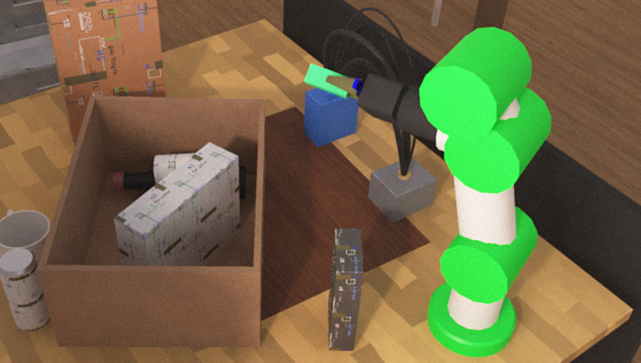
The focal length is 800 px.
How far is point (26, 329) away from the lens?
3.919 feet

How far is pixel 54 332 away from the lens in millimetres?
1161

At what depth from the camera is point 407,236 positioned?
1.394 meters

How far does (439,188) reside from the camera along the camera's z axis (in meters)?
1.492

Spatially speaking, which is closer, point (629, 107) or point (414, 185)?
point (414, 185)

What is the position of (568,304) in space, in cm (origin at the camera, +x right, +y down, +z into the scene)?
(40.4, 20.0, 129.7)

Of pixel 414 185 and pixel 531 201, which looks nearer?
pixel 414 185

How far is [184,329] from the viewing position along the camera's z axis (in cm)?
116.7

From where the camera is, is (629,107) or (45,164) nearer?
(45,164)

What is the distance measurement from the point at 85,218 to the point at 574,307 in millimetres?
812

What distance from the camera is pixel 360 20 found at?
5.614 ft

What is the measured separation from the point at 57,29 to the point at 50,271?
488 mm

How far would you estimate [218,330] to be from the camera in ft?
3.845

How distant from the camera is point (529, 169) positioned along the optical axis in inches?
57.57

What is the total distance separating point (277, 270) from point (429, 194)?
12.40 inches

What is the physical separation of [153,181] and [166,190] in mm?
169

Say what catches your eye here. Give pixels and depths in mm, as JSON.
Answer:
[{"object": "box", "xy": [184, 213], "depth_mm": 1190}, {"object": "block", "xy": [320, 79], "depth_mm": 1128}, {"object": "can", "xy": [23, 289], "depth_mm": 1137}]

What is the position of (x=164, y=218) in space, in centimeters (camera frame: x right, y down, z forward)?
(-22.5, 5.3, 114.9)
